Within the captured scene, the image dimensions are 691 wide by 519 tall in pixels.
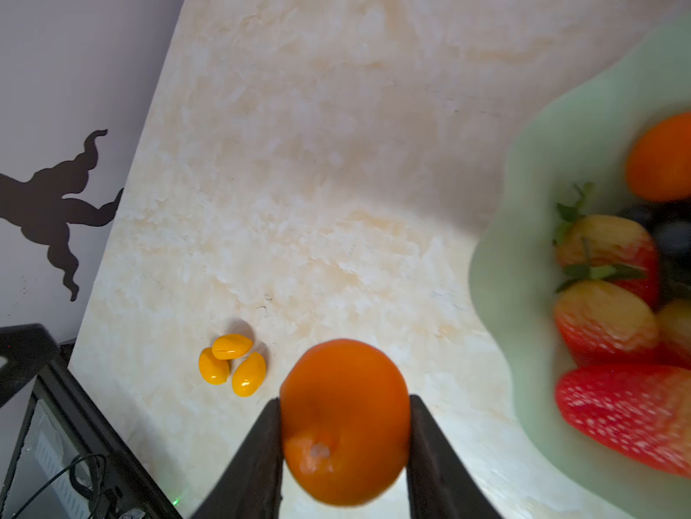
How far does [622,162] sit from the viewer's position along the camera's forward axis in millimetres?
164

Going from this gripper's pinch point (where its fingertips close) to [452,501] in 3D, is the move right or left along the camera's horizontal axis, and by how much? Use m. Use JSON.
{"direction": "right", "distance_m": 0.023}

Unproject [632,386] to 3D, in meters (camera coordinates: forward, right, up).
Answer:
(0.128, 0.124, -0.051)

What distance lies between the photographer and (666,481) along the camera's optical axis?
12.8 centimetres

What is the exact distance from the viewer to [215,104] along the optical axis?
13.28 inches

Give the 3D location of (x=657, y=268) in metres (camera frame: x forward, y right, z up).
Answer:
(0.151, 0.161, -0.004)

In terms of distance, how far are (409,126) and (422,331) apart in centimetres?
15.7

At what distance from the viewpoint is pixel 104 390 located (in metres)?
0.388

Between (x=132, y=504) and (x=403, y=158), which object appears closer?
(x=403, y=158)

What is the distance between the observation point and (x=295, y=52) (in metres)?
0.293

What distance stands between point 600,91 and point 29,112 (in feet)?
1.860

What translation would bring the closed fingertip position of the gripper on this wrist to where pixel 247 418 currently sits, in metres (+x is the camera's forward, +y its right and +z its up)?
(0.195, -0.095, -0.098)

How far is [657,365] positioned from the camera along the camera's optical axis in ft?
0.430

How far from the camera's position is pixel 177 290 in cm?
34.3

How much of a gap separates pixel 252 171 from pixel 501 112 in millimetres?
236

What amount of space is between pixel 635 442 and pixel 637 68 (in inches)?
6.25

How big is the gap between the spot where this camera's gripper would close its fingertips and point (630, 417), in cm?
12.7

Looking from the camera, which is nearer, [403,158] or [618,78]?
[618,78]

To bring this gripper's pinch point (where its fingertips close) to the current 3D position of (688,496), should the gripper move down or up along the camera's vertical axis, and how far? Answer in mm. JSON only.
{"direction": "down", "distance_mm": 46}

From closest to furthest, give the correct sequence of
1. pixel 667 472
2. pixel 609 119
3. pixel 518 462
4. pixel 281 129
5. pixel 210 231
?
pixel 667 472 → pixel 609 119 → pixel 518 462 → pixel 281 129 → pixel 210 231

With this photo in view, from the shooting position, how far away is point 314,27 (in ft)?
0.937

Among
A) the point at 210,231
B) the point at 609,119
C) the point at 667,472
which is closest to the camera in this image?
the point at 667,472

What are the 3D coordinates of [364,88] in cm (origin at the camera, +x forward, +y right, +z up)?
(25.9, 1.7, 14.7)

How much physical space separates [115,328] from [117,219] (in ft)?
0.458

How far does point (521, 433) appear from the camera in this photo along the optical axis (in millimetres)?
198

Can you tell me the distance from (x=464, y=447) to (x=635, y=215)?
0.567 ft

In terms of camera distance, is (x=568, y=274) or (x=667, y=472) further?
(x=568, y=274)
